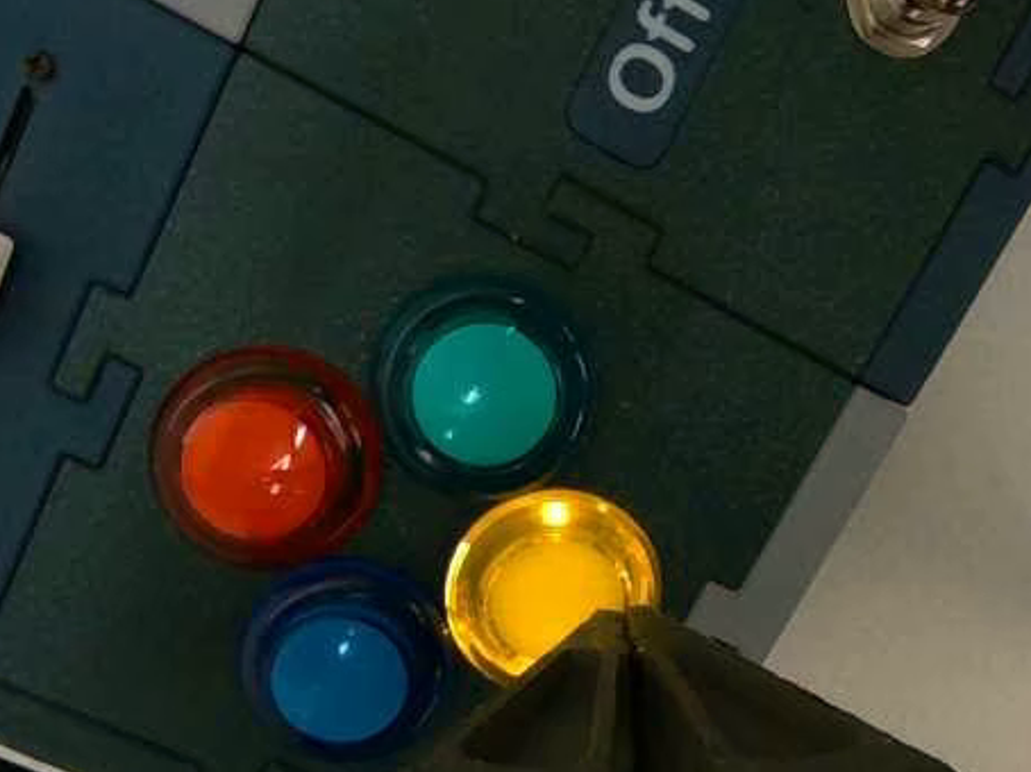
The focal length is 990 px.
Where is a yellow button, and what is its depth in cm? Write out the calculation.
Position in the image: (550, 577)
Endpoints: (445, 621), (638, 524)
Size in the image = √((638 − 445)² + (621 − 524)²) = 216 px
True size ≈ 3.2 cm
Distance from the camera = focal length × true size / size in the image = 990 × 3.2 / 216 = 14.7 cm
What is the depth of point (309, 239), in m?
0.136
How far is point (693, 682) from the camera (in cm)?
10.8
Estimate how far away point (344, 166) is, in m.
0.134
